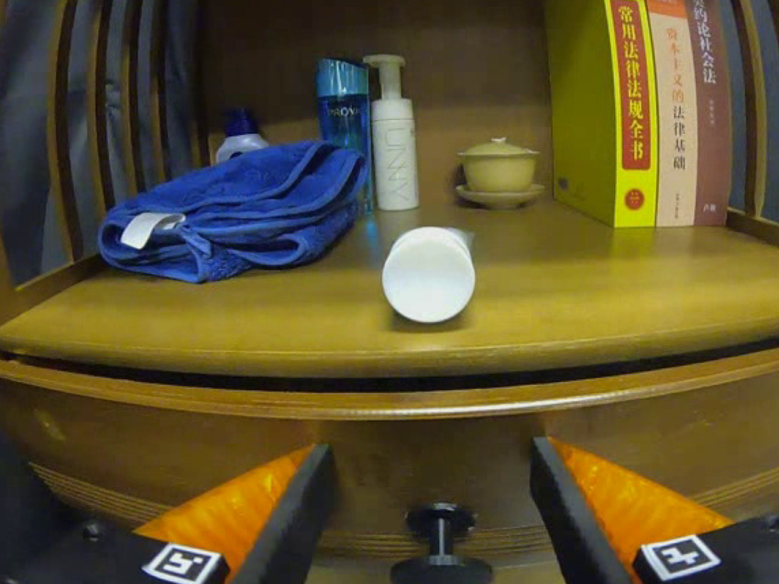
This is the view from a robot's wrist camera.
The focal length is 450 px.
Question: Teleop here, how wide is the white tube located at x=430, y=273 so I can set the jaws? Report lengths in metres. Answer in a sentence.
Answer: The real width of the white tube located at x=430, y=273 is roughly 0.038 metres.

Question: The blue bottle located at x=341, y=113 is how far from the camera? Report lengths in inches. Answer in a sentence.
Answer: The blue bottle located at x=341, y=113 is at a depth of 16.4 inches.

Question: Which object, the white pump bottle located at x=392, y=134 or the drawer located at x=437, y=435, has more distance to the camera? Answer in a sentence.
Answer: Ranking the white pump bottle located at x=392, y=134 and the drawer located at x=437, y=435 by depth, the farther comes out as the white pump bottle.

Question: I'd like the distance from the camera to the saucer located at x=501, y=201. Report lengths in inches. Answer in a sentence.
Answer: The distance between the lens and the saucer located at x=501, y=201 is 17.0 inches.

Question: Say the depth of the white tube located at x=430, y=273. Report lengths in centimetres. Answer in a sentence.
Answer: The distance from the camera to the white tube located at x=430, y=273 is 18.1 centimetres.

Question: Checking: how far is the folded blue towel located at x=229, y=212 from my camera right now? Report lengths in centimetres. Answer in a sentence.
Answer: The estimated depth of the folded blue towel located at x=229, y=212 from the camera is 26.4 centimetres.

